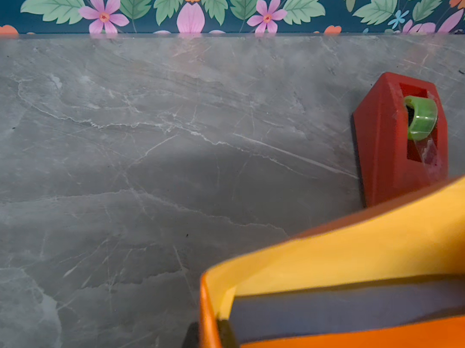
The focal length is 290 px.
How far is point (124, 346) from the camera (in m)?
0.21
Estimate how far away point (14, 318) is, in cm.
20.6
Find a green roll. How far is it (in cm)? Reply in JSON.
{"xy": [424, 120], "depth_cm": 27.2}
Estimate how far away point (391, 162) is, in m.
0.27
